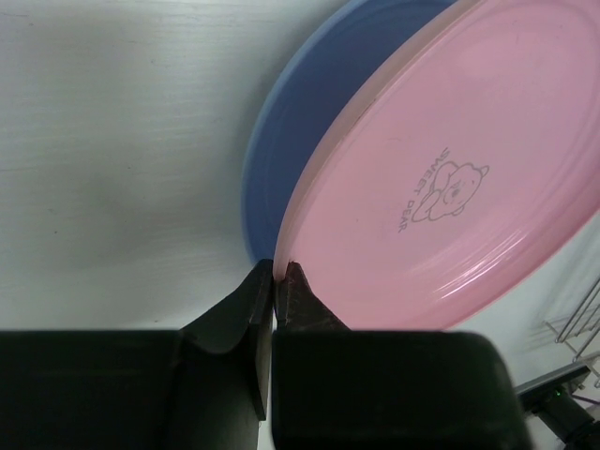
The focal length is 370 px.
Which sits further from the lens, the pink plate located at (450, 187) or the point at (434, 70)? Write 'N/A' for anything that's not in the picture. the pink plate located at (450, 187)
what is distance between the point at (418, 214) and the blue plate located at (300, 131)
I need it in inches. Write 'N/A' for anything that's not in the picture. 2.8 inches
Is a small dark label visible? no
